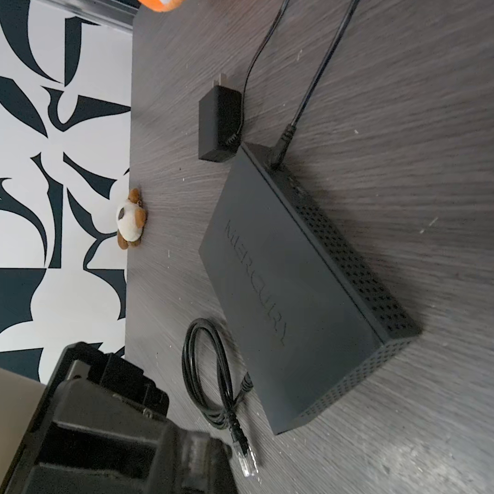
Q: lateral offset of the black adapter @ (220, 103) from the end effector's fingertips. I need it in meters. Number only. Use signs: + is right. 0.015
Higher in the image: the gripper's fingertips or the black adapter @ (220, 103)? the black adapter @ (220, 103)
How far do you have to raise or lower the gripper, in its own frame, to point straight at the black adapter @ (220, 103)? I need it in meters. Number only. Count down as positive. -0.092
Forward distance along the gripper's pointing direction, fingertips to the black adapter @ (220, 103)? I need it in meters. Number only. 0.233
